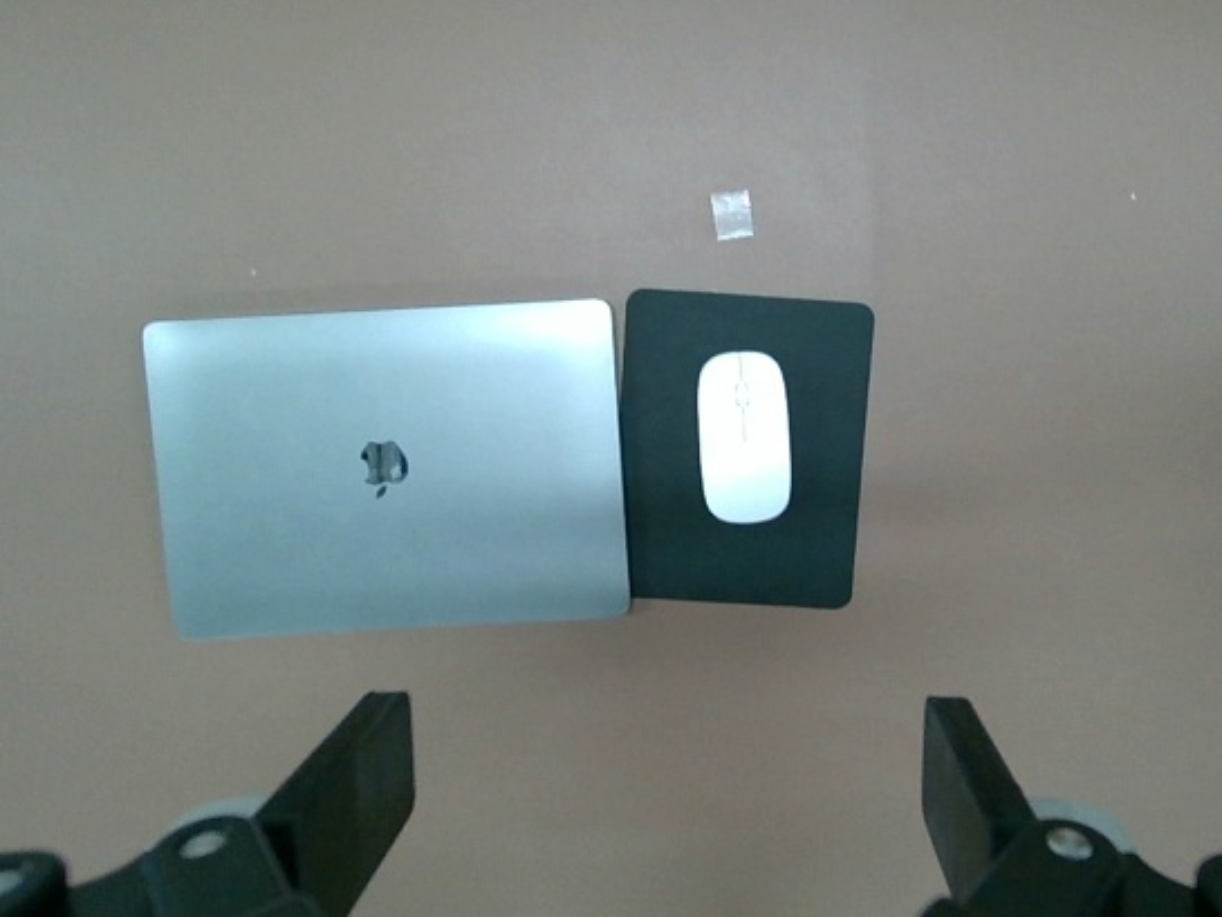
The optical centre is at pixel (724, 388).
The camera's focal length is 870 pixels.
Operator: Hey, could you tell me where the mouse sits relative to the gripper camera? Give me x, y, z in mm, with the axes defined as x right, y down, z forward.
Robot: (13, 37, 554)
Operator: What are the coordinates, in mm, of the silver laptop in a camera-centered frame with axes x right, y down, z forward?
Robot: (-228, 52, 559)
